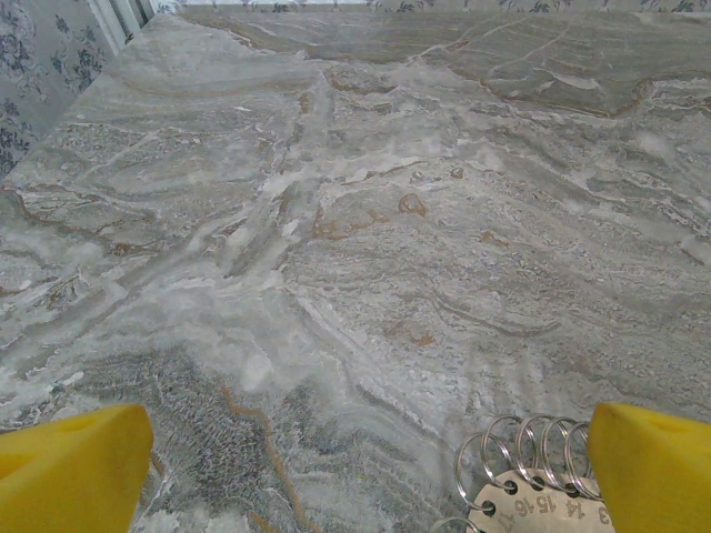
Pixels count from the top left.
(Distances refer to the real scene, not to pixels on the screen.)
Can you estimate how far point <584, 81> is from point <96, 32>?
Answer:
~41.0 centimeters.
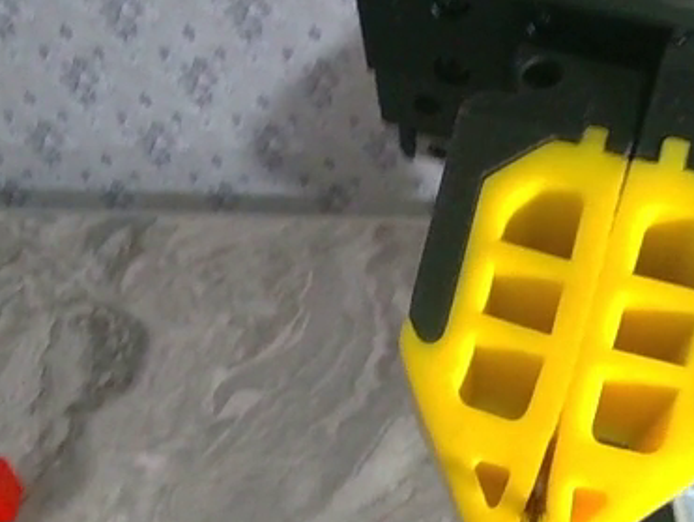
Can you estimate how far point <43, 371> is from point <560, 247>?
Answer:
~52.0 centimeters.
